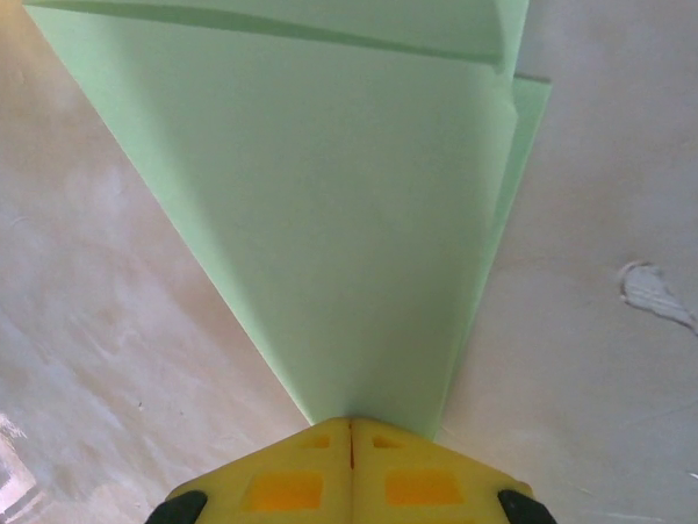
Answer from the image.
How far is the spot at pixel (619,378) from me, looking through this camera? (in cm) About 6.6 cm from the camera.
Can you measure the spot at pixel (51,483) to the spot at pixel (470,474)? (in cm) I'd say 17.5 cm.
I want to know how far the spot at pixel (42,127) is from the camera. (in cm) It's about 11.2 cm away.
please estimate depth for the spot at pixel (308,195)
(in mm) Depth: 78 mm.
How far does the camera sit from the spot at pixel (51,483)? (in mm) Around 170 mm.
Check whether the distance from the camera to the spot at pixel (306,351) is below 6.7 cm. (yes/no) no
